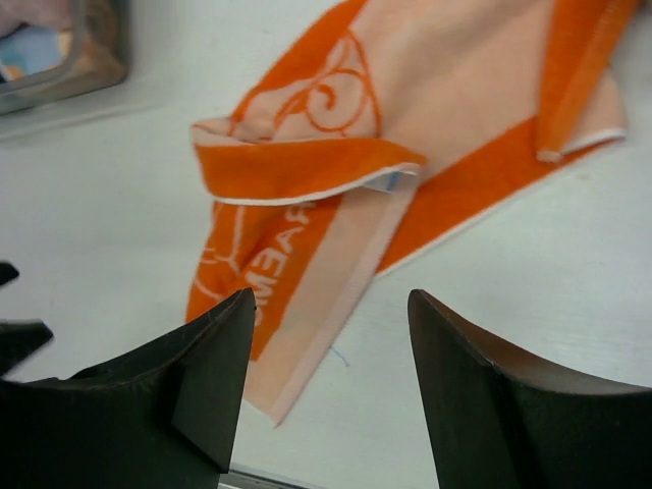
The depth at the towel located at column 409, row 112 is thirty-four centimetres.
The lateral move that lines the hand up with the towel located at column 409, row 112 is six centimetres right.
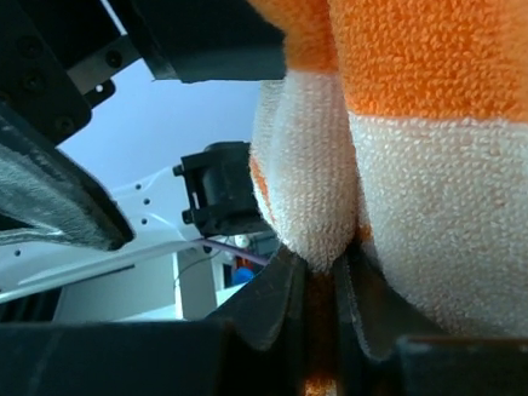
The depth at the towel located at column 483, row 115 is eight centimetres.
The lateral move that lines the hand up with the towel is three centimetres right.
